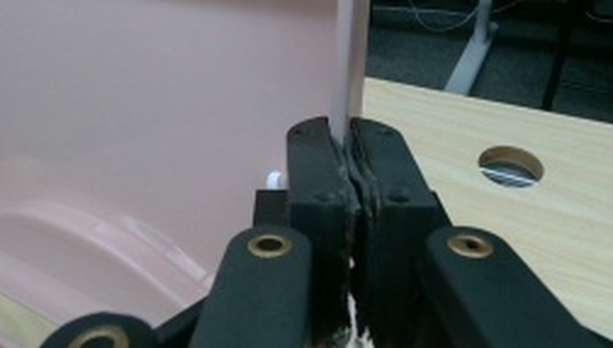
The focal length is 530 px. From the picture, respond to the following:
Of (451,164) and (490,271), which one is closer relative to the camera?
(490,271)

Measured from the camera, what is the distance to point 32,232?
0.204 meters

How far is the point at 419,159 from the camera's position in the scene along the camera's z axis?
44.2 centimetres

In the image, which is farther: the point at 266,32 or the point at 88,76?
the point at 88,76

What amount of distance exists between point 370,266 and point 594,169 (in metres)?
0.407

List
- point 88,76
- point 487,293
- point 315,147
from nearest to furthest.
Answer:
1. point 487,293
2. point 315,147
3. point 88,76

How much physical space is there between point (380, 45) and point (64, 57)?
5.505 feet

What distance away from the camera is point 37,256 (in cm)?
20.7

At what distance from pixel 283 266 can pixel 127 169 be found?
123mm

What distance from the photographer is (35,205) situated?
0.204 metres

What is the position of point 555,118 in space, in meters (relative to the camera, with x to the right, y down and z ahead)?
(0.221, -0.050, 0.471)

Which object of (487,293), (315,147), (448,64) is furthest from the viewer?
(448,64)

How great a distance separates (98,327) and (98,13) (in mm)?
126

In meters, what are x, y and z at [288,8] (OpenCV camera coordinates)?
(-0.004, -0.037, 0.116)

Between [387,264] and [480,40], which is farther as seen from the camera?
[480,40]

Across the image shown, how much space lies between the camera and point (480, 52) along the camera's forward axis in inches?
64.26

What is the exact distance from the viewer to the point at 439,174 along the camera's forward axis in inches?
16.87

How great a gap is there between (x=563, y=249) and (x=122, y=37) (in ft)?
1.071

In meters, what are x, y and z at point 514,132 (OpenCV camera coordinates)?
(0.180, -0.036, 0.460)

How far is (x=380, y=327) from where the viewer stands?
79 mm

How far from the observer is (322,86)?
11.9 centimetres

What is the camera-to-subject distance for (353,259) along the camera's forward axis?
81mm

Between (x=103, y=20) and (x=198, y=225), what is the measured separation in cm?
7.0
